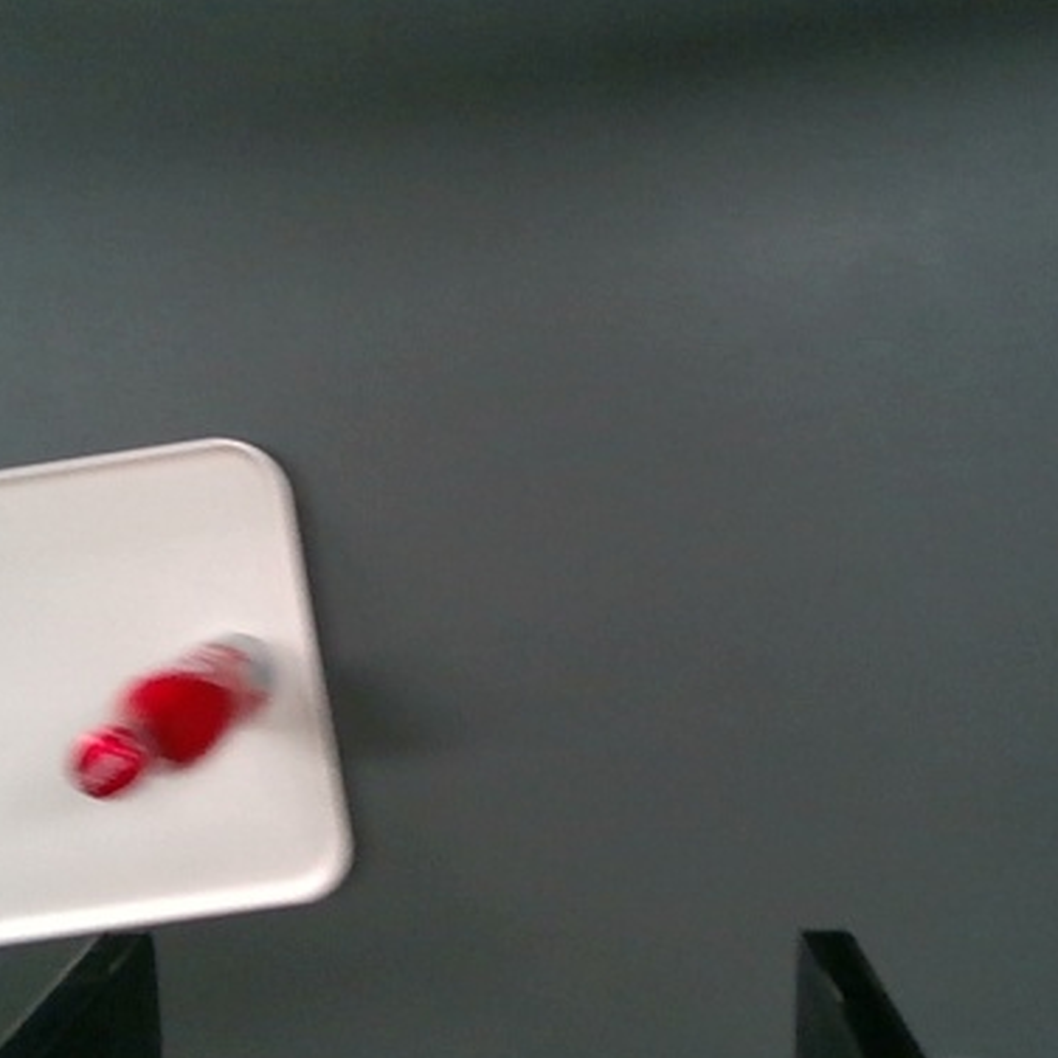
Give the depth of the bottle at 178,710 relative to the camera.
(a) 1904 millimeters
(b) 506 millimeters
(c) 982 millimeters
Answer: b
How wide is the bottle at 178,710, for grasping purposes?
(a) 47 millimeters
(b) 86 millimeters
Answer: a
